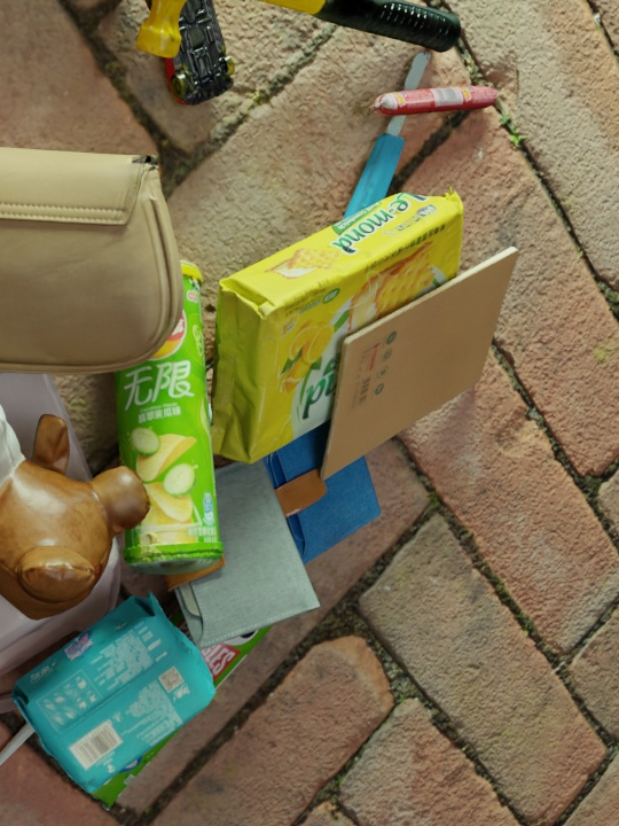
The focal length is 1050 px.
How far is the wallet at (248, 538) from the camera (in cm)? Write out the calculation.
Opposite edges: (218, 469), (275, 623)
Physical size ≈ 12.8 cm
Apparent size = √((275 − 218)² + (623 − 469)²) = 164 px
Distance from the camera = focal length × physical size / apparent size = 1050 × 12.8 / 164 = 82.0 cm
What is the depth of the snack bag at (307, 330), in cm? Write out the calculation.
Opposite edges: (454, 193), (215, 453)
Physical size ≈ 27.5 cm
Apparent size = √((454 − 215)² + (453 − 193)²) = 353 px
Distance from the camera = focal length × physical size / apparent size = 1050 × 27.5 / 353 = 81.8 cm
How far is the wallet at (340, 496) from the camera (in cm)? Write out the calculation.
Opposite edges: (304, 434), (345, 539)
Physical size ≈ 9.5 cm
Apparent size = √((345 − 304)² + (539 − 434)²) = 113 px
Distance from the camera = focal length × physical size / apparent size = 1050 × 9.5 / 113 = 88.3 cm
